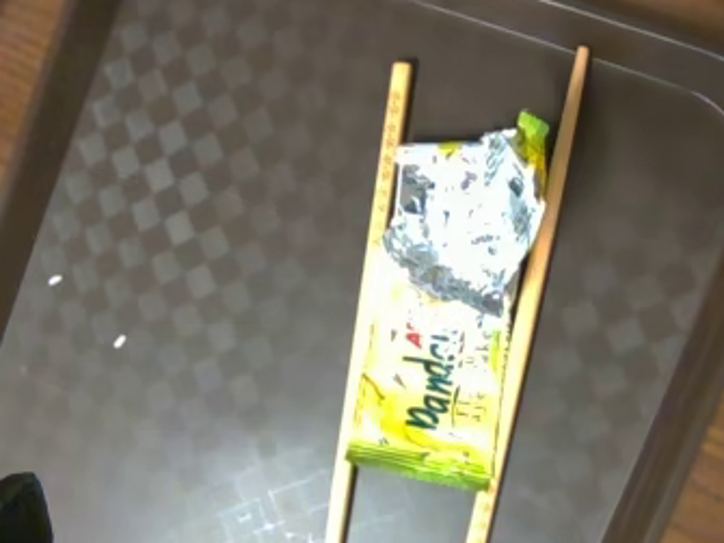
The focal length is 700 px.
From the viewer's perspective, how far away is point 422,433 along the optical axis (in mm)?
271

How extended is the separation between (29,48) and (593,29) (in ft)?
0.824

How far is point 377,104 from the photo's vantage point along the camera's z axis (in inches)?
11.23

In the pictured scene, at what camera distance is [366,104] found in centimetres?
28.6

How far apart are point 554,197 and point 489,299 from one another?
4.6cm

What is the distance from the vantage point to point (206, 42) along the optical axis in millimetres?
306

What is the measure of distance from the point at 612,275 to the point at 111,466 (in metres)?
0.228

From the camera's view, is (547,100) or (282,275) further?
(282,275)

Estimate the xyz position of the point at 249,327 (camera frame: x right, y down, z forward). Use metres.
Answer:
(-0.047, 0.024, 0.299)

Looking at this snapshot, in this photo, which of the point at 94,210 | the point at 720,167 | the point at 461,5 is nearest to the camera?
the point at 720,167

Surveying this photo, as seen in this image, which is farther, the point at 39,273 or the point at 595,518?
the point at 39,273

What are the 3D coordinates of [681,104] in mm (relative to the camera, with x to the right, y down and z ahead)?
(120, -62, 254)

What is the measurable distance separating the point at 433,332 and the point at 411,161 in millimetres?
66

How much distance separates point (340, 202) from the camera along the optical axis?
28.9 cm

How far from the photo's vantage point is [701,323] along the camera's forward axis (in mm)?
251

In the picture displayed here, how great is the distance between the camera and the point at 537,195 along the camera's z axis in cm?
22.3

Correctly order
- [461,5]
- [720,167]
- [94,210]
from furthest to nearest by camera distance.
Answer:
[94,210], [461,5], [720,167]

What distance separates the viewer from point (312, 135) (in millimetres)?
293

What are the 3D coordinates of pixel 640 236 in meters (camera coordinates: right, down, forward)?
(0.105, -0.013, 0.258)

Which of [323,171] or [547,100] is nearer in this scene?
[547,100]

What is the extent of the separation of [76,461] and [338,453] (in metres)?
0.123

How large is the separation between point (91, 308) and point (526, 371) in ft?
0.628

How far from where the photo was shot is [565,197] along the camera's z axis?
26.5 centimetres
